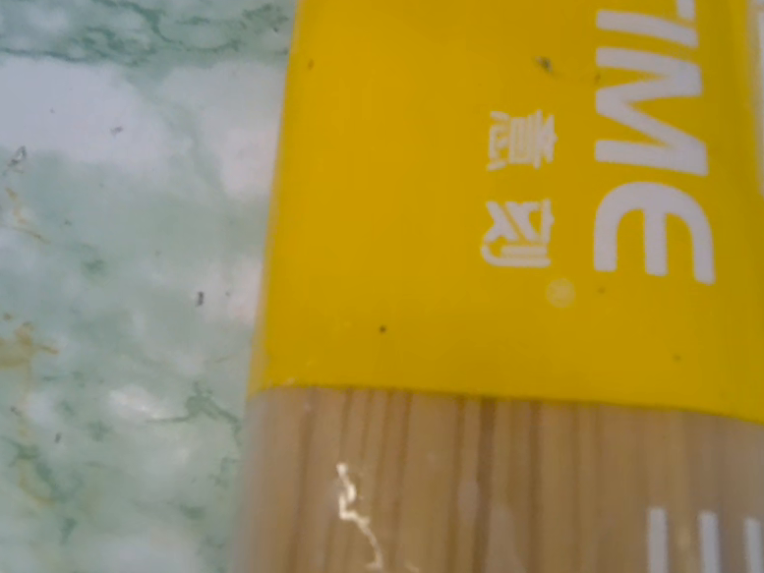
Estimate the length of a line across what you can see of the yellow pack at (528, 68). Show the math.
Physical span: about 7.2 cm
Opposite edges: (291, 53), (756, 84)
Span in pixels = sqrt((756 - 291)^2 + (84 - 53)^2) = 466 px
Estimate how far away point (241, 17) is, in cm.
13.9
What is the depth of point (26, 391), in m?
0.120
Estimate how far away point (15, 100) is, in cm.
13.8
